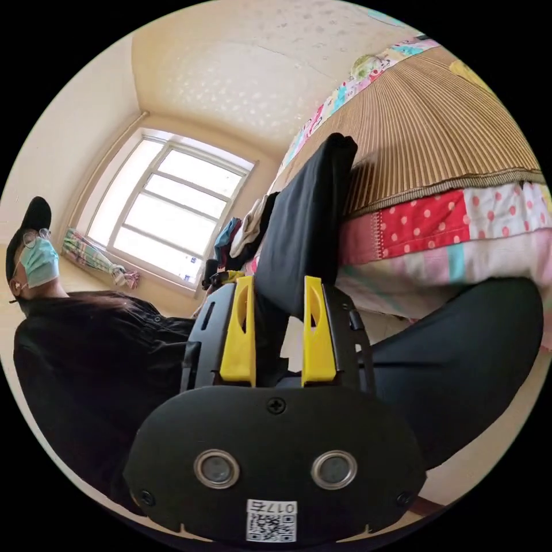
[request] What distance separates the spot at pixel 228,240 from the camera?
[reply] about 103 cm
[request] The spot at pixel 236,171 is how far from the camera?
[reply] about 207 cm
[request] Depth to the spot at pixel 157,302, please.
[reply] about 179 cm
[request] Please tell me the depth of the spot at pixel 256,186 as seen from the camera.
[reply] about 199 cm
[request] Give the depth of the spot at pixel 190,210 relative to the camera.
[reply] about 197 cm
